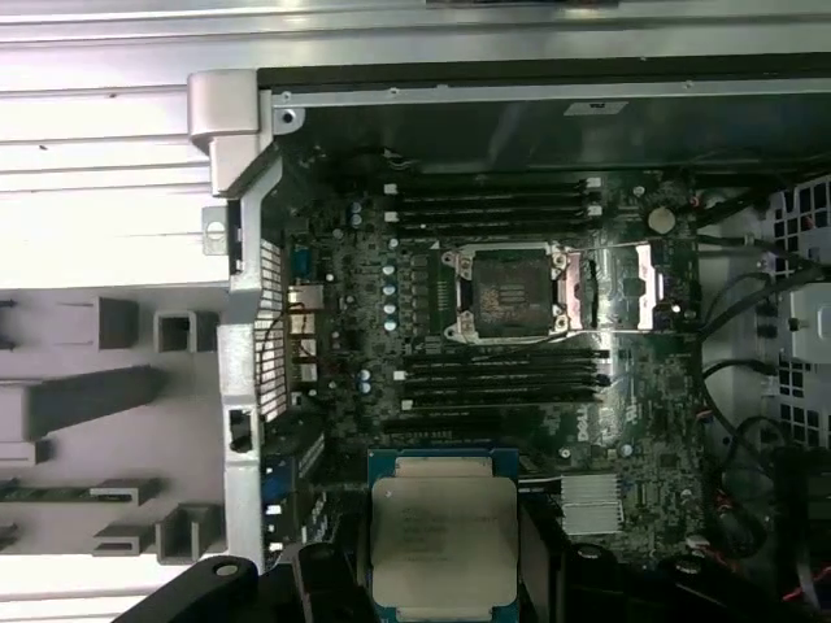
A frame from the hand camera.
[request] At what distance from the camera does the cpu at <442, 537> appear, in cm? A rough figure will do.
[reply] 14 centimetres
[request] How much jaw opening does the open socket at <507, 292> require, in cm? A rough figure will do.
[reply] 8 centimetres
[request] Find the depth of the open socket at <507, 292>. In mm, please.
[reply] 383 millimetres
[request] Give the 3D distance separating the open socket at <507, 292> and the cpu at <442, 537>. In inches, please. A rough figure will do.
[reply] 10 inches
